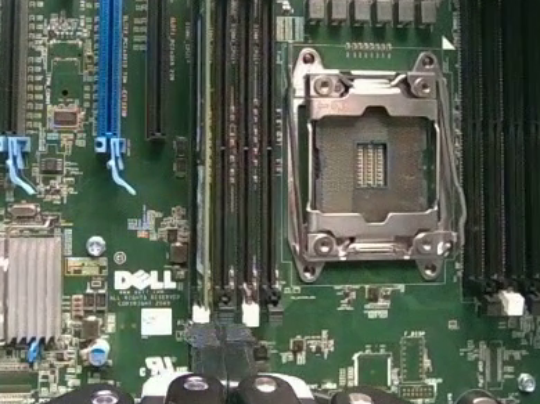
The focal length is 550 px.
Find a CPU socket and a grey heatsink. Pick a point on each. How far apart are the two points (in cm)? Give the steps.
CPU socket: at (367, 162), depth ≈ 24.8 cm
Grey heatsink: at (4, 280), depth ≈ 22.7 cm
Difference across the image ≈ 16.5 cm
Depth difference = 24.8 - 22.7 = 2.1 cm
Total distance = √(difference across the image² + depth difference²) = √(16.5² + 2.1²) = 16.6 cm
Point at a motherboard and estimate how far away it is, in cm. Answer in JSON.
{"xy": [161, 85], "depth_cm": 24.0}
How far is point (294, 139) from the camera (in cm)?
24.3
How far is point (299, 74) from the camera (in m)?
0.248
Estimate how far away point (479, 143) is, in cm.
25.2
